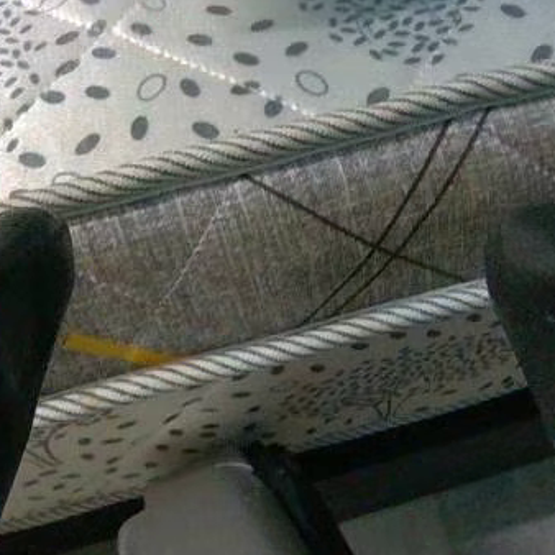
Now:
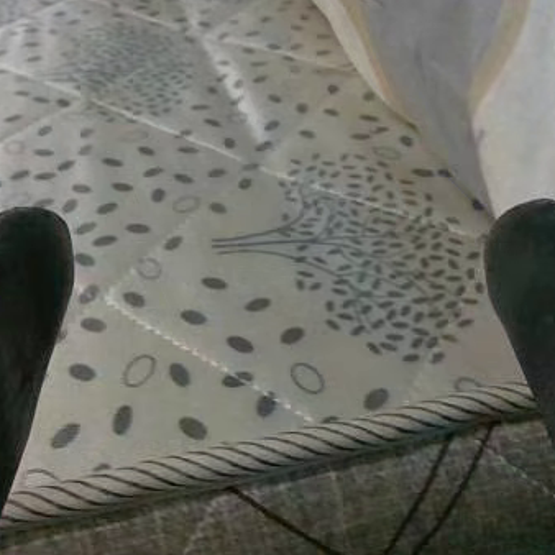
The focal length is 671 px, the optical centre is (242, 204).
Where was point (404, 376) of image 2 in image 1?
[405, 76]
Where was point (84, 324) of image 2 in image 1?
[95, 53]
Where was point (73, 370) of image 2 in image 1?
[88, 91]
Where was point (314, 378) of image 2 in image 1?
[318, 82]
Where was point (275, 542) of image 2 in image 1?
[286, 220]
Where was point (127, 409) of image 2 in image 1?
[142, 119]
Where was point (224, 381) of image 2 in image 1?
[232, 90]
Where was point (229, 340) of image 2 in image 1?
[235, 56]
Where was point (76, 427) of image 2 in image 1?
[97, 137]
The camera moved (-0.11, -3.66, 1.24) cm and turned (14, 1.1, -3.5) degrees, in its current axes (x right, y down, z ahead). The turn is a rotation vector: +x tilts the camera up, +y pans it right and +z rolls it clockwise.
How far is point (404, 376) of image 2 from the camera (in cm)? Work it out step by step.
In image 1: (405, 76)
Lens distortion: small
Corrected for the turn = (405, 76) rotated by (-14, -1.1, 3.5) degrees = (392, 251)
Shift in y = 251 - 376 = -125 px
Pixels from centre = 251 - 204 = 47 px
Depth = (focal length * move down - pixels from centre * move ahead) / shift = (671 * (-3.66) - 47 * 1.24) / (-125) = (-2455.86 - 58.28) / (-125) = -2514.14 / (-125) = 20.1 cm
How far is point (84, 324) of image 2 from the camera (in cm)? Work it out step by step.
In image 1: (95, 53)
Lens distortion: small
Corrected for the turn = (95, 53) rotated by (-14, -1.1, 3.5) degrees = (90, 210)
Shift in y = 210 - 324 = -114 px
Pixels from centre = 210 - 204 = 6 px
Depth = (focal length * move down - pixels from centre * move ahead) / shift = (671 * (-3.66) - 6 * 1.24) / (-114) = (-2455.86 - 7.44) / (-114) = -2463.3 / (-114) = 21.6 cm
